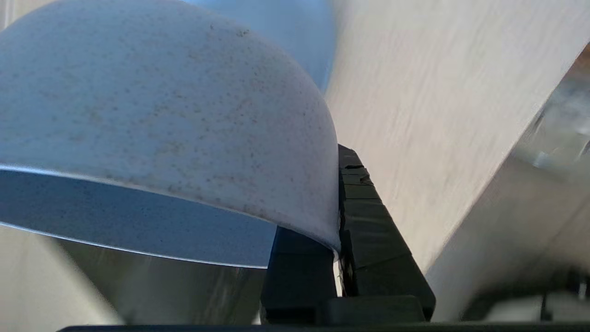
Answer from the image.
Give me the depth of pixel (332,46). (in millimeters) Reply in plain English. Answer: I'd say 267 mm.
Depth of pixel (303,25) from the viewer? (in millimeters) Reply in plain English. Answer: It's roughly 269 mm from the lens.
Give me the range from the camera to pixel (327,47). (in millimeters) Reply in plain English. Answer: I'd say 269 mm.
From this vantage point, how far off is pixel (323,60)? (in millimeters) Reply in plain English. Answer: The camera is 274 mm from pixel (323,60).
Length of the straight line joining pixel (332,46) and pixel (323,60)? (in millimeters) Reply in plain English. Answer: approx 14 mm
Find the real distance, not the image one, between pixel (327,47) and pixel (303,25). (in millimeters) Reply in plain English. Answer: About 30 mm.
